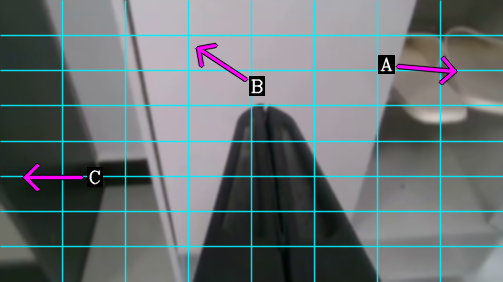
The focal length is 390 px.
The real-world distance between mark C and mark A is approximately 54 cm.
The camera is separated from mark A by 48 cm.
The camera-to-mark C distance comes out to 49 cm.
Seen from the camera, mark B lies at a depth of 34 cm.
